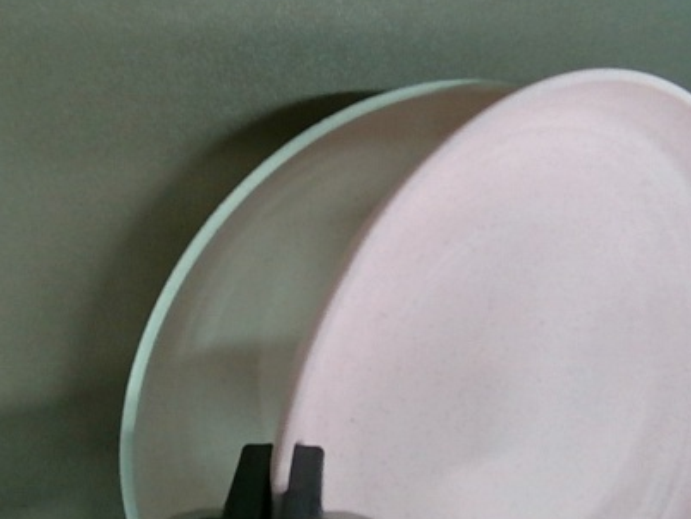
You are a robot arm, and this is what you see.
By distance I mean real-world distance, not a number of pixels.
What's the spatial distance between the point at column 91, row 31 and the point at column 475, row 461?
6.0 inches
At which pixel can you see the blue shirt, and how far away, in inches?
not visible
